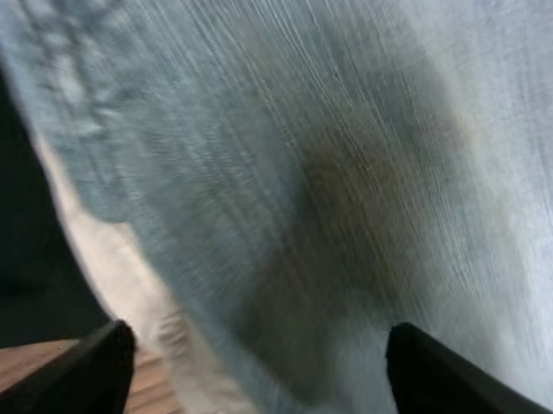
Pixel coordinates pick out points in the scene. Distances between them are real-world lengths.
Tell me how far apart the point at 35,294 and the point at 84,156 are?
8.0cm

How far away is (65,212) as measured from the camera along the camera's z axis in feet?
0.44

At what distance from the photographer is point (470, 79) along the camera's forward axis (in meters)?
0.10

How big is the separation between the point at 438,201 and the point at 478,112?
2.8cm

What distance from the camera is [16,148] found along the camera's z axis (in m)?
0.15

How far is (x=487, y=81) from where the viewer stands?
0.342ft

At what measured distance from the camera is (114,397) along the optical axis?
83mm

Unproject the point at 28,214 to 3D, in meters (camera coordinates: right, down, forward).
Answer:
(-0.106, 0.003, 0.154)

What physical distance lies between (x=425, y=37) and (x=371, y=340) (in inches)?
3.71

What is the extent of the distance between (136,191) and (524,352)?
0.15 metres

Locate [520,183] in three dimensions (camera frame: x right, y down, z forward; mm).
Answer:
(75, -7, 119)

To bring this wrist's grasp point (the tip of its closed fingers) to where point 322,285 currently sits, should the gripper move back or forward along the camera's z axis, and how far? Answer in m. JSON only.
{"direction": "forward", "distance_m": 0.030}

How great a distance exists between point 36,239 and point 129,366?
0.10m

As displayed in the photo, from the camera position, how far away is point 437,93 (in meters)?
0.10

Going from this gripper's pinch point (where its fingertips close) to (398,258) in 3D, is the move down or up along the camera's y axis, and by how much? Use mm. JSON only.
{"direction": "up", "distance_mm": 18}

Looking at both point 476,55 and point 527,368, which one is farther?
point 527,368

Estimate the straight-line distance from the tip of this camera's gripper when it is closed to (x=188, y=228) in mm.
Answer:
48

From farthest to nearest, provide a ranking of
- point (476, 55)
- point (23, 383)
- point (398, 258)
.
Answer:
point (398, 258)
point (476, 55)
point (23, 383)

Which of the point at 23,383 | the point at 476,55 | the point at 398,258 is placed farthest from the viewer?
the point at 398,258

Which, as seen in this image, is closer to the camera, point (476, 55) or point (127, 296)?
point (476, 55)

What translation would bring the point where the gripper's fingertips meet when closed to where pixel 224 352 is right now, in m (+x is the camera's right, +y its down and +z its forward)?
(-0.014, 0.017, 0.036)

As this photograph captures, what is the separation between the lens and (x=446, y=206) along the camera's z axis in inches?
4.59

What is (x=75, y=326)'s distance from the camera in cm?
16.5

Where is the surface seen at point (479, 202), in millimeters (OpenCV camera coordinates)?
(63, -1, 118)

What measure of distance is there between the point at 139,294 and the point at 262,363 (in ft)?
0.16

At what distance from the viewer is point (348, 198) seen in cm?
11.7
